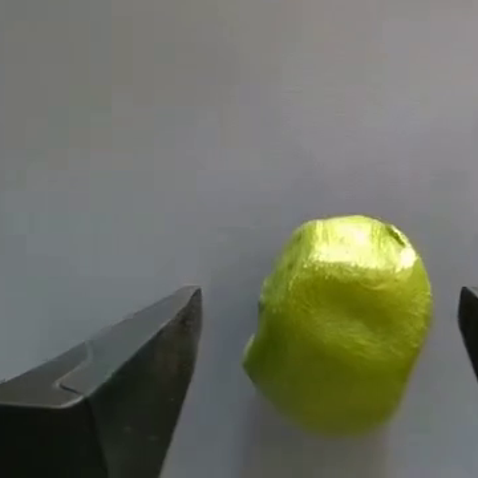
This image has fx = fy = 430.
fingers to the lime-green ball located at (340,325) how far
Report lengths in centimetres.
Approximately 1.2 centimetres.
